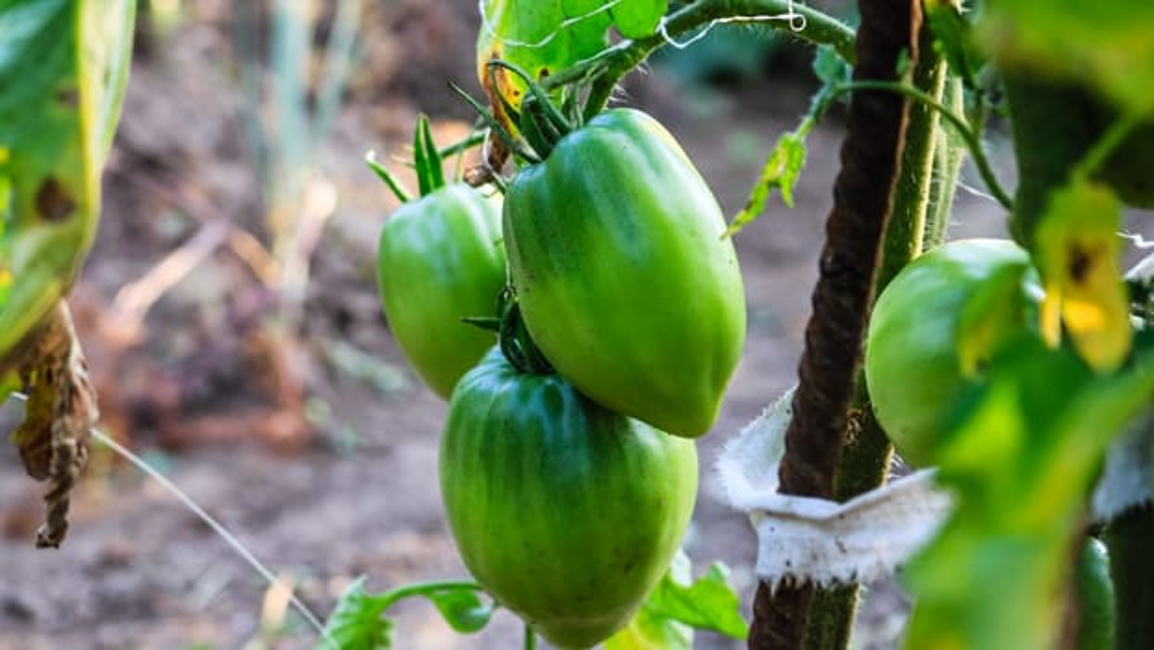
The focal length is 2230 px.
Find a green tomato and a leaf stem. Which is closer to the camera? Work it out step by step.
Green tomato: at (629, 273), depth ≈ 57.6 cm
Leaf stem: at (950, 119), depth ≈ 46.6 cm
Compare the depths: 46.6 < 57.6
Closer to the camera: leaf stem
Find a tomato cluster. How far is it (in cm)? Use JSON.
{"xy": [574, 366], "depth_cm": 59.1}
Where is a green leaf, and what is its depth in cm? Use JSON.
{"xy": [774, 177], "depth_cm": 49.8}
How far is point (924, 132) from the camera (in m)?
0.608
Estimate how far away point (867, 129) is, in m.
0.498
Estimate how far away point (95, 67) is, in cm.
48.1
